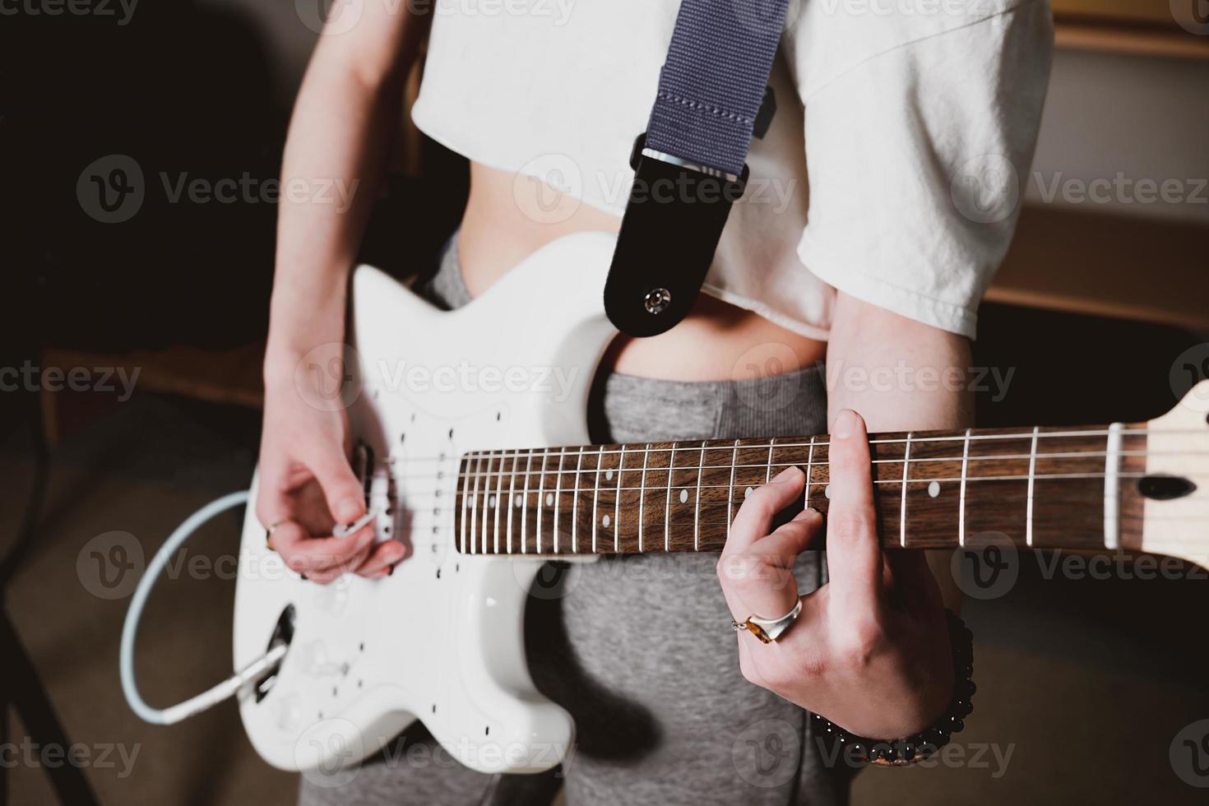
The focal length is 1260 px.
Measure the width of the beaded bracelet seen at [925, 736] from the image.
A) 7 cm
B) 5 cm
A) 7 cm
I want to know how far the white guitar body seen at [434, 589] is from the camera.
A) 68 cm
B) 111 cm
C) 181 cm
A) 68 cm
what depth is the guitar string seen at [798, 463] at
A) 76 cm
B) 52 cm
B) 52 cm
